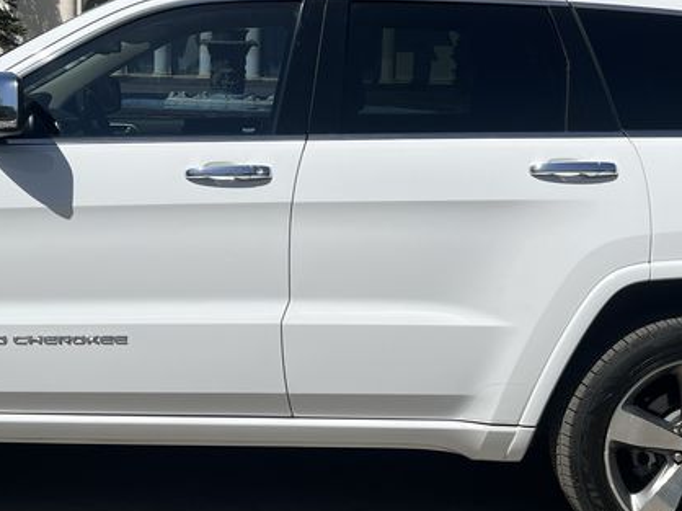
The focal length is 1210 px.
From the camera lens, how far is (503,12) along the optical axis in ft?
13.1

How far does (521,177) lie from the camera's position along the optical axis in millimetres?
3803

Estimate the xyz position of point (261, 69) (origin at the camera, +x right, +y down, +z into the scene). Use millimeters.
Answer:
(-257, -604, 3880)

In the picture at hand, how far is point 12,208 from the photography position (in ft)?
12.2

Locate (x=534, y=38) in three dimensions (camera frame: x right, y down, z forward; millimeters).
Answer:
(634, -715, 3985)

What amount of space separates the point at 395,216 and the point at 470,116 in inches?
16.8

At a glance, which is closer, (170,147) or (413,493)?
(170,147)

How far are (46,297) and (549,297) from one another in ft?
5.15

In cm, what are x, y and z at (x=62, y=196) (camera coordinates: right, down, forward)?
(-87, -18, 372)

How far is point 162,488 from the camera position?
4709 mm

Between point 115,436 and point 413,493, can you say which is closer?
point 115,436

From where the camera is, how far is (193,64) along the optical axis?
156 inches

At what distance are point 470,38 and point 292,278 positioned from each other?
991 mm

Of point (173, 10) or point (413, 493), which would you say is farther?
point (413, 493)

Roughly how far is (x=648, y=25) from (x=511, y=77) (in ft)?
1.65

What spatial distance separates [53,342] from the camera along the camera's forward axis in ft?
12.4

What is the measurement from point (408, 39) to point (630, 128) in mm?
762

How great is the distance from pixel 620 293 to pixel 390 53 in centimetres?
107

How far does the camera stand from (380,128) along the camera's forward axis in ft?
12.6

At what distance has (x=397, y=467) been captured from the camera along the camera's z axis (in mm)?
5104

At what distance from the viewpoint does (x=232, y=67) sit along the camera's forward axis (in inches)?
154
